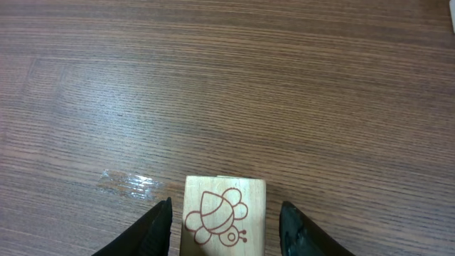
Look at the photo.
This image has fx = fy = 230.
The gap from the gripper tips to the tower at (x=225, y=195) is around 1.5 cm.
